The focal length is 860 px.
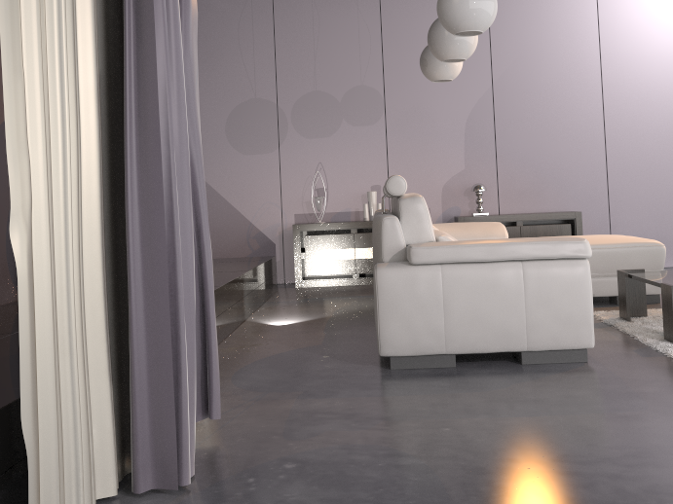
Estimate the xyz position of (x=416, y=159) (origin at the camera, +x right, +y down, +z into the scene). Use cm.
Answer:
(74, -86, 791)

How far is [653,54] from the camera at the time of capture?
7.75 metres

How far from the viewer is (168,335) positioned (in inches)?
89.7

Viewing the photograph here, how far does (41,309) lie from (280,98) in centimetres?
623

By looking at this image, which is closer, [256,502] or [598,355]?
[256,502]

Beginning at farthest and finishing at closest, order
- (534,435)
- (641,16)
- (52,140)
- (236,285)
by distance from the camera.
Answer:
(641,16) > (236,285) > (534,435) > (52,140)

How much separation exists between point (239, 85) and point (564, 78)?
3.01 meters

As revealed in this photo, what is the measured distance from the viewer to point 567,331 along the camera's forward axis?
3.73 meters

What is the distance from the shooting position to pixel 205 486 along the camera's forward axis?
237cm

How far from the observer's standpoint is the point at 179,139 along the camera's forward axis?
2.42 metres

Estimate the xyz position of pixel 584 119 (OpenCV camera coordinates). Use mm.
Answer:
(2281, -1218, 7818)

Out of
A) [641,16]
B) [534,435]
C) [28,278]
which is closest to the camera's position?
[28,278]

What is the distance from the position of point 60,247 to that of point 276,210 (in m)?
6.00

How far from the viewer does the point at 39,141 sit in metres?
1.89

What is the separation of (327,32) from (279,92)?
723 millimetres

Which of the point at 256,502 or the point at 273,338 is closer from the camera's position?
the point at 256,502

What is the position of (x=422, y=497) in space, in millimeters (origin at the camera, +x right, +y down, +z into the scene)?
(212, 604, 2202)

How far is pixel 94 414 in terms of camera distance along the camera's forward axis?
7.38 ft

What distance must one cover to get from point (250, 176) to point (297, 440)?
5.42 meters

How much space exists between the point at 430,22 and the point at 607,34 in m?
1.62

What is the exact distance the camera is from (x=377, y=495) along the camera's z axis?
2231 mm

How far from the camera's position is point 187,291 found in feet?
7.98

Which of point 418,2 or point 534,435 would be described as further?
point 418,2
